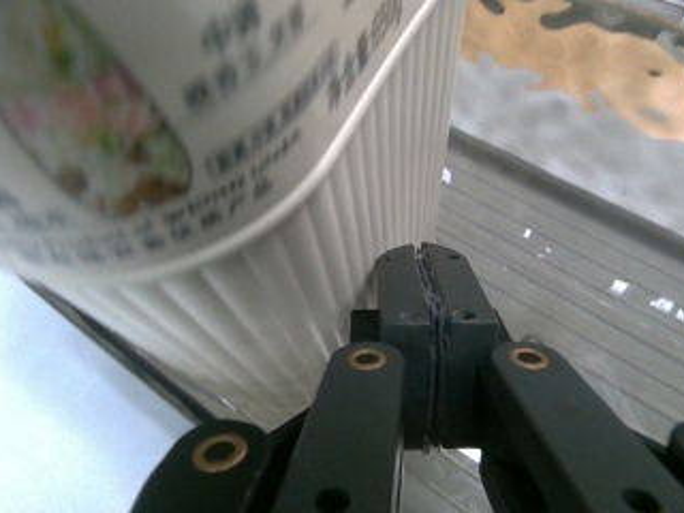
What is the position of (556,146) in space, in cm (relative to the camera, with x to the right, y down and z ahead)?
(8.7, -4.4, 18.1)

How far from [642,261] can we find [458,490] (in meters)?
0.110

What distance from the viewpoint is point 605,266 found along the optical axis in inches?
6.65

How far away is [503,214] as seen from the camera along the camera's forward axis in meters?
0.184

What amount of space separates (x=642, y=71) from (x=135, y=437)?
0.201 meters

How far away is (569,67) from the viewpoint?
0.499 feet

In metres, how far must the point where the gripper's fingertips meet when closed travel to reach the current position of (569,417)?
0.058

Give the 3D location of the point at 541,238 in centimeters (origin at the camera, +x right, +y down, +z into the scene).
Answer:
(7.9, -0.7, 17.7)

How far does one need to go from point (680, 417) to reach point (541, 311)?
5.4 cm

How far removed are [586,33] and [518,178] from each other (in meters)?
0.064

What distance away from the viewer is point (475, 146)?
0.201 metres

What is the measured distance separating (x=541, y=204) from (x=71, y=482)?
0.639 feet

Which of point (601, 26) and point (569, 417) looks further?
point (601, 26)

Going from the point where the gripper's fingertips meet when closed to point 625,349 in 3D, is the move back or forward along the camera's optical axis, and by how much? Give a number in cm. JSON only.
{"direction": "forward", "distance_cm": 4.2}

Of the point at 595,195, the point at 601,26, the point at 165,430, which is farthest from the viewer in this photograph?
the point at 595,195

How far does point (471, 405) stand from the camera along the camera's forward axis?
7.9 cm

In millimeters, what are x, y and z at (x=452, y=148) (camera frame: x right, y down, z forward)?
(49, -48, 202)

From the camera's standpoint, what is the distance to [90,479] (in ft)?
0.507

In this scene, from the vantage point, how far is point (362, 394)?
63 mm

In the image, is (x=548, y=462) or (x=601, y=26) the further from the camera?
(x=601, y=26)

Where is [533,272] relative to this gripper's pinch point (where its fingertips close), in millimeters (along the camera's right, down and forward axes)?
(55, 0, 60)

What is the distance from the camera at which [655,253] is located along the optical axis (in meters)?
0.169

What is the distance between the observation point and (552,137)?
0.179m

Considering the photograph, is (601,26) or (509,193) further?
(509,193)

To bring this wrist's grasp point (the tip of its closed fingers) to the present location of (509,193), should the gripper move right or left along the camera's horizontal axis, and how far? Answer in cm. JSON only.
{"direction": "right", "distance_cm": 5.2}

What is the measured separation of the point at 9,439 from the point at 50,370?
0.078 feet

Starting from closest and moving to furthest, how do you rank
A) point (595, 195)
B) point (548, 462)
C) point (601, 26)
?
point (548, 462) < point (601, 26) < point (595, 195)
